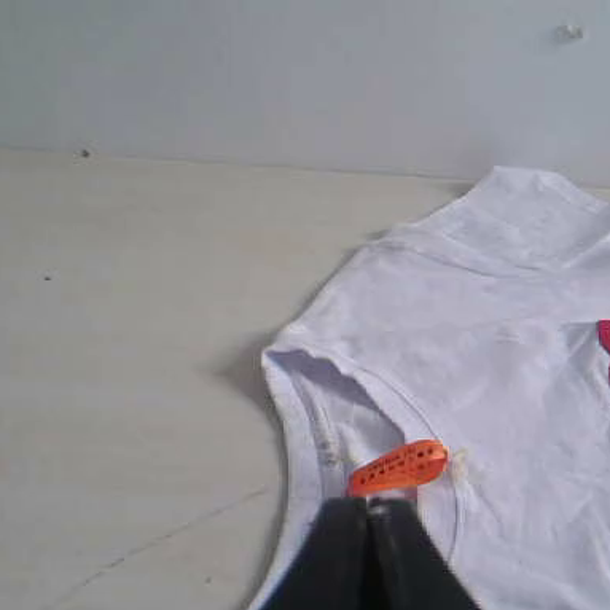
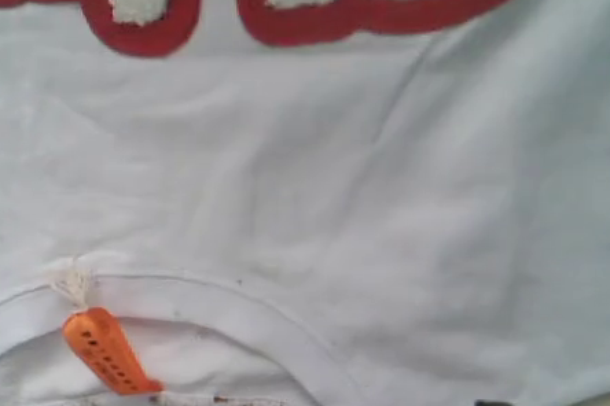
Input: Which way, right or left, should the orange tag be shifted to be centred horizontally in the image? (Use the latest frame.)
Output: right
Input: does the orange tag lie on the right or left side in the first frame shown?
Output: right
